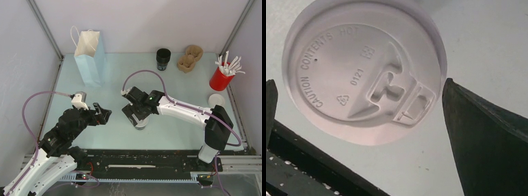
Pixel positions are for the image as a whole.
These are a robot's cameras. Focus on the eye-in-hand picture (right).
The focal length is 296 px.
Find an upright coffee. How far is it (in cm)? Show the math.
Pixel: (364, 74)
Endpoints: (306, 6), (421, 120)
Size in pixels = sqrt((421 - 306)**2 + (120 - 6)**2) = 162 px
Physical size ~ 8.5 cm
Distance from the camera = focal length * physical size / size in pixels = 296 * 8.5 / 162 = 15.5 cm
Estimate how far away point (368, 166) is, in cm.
31.4
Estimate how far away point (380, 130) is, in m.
0.16
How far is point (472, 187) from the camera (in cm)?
11.2
